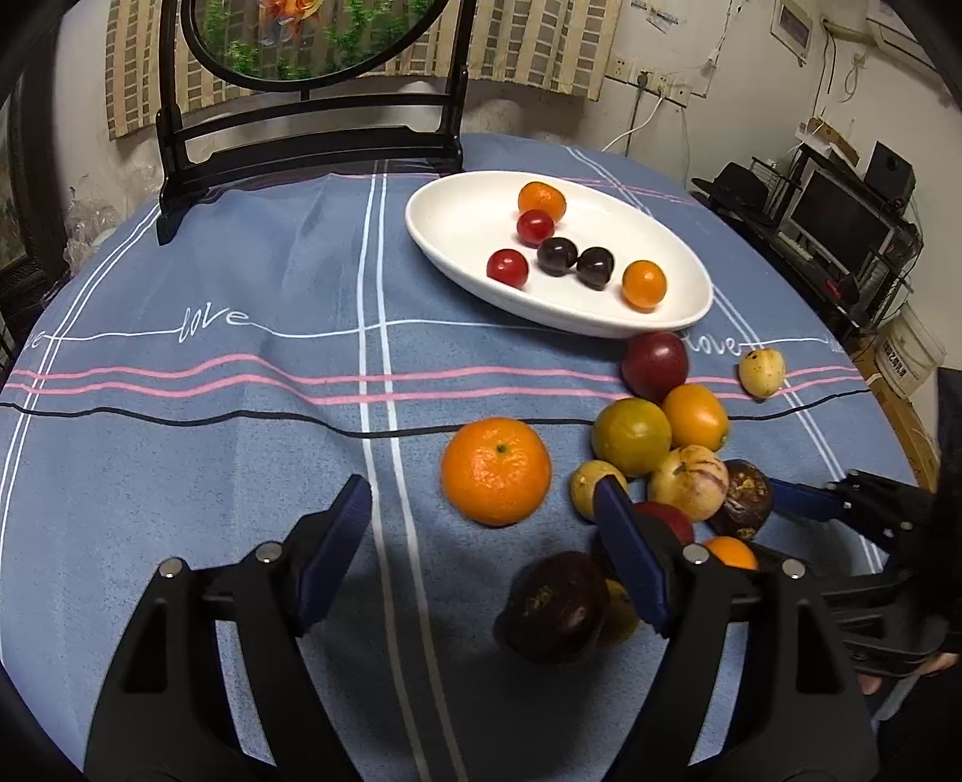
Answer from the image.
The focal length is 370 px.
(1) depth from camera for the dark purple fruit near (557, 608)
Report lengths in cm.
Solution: roughly 9.8 centimetres
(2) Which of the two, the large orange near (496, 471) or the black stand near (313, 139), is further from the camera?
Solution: the black stand
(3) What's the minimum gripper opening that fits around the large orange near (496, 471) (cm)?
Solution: roughly 4.3 centimetres
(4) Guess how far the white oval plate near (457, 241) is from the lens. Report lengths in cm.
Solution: roughly 27.6 centimetres
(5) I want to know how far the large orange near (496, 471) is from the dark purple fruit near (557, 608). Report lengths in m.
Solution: roughly 0.054 metres
